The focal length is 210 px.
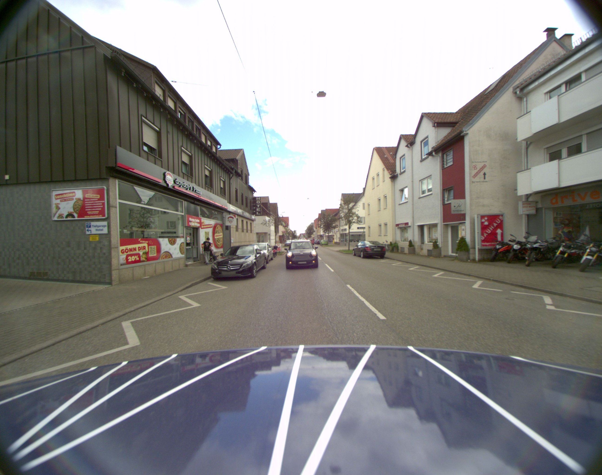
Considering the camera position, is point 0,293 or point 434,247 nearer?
point 0,293

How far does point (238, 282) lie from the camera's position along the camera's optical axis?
8.99 metres

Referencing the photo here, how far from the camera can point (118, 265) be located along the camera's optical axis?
749 cm

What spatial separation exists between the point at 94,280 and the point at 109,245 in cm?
132

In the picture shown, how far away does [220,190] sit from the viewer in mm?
17008

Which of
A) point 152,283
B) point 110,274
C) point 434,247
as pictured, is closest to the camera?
point 110,274

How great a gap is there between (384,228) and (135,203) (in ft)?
70.9

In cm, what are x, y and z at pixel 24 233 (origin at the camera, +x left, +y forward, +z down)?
(980, 746, -21)

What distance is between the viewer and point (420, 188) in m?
16.7

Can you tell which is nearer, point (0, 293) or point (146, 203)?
point (0, 293)

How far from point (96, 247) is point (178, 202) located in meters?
4.91

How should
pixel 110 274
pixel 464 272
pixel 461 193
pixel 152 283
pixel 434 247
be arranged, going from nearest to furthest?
pixel 110 274 < pixel 152 283 < pixel 464 272 < pixel 461 193 < pixel 434 247

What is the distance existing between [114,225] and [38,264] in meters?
3.08

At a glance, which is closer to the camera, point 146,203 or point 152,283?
point 152,283

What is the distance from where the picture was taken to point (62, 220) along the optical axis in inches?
284

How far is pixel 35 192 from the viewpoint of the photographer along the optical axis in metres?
7.37

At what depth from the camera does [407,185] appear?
18667 millimetres

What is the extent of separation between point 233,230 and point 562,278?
20465 mm

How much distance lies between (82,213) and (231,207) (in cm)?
1215

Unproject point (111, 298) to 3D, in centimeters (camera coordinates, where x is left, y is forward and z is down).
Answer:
(568, 631, 174)

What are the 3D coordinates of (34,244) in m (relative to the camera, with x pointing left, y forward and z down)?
(9.40, 7.42, 0.16)

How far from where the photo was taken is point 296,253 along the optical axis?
11.4 m

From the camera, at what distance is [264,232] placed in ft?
140
